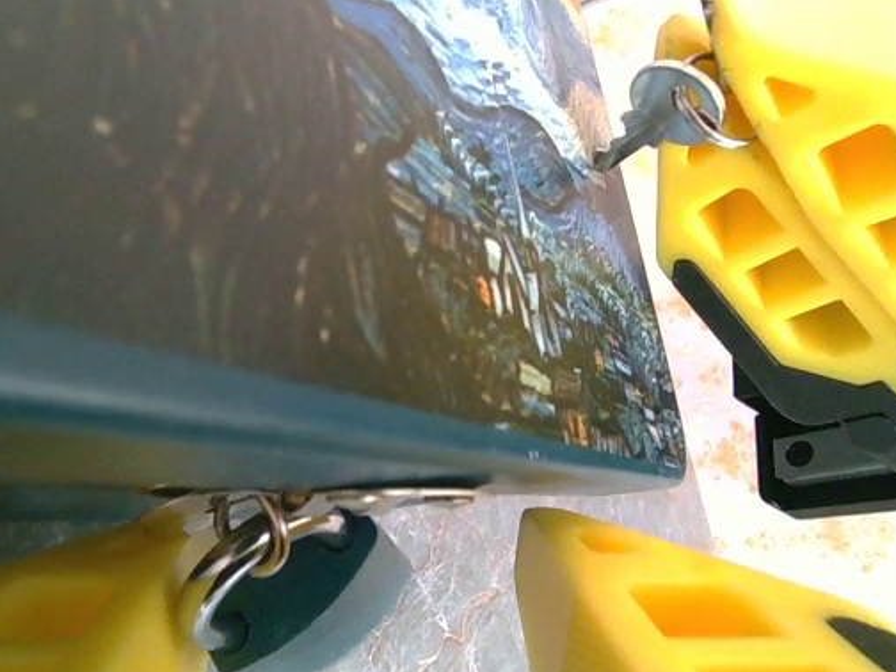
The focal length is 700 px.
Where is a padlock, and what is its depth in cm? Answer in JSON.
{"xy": [290, 623], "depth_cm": 8.8}
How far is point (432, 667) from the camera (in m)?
0.172
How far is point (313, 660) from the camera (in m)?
0.093
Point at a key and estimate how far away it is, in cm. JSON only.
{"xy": [665, 112], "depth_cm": 10.3}
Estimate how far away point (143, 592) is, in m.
0.068
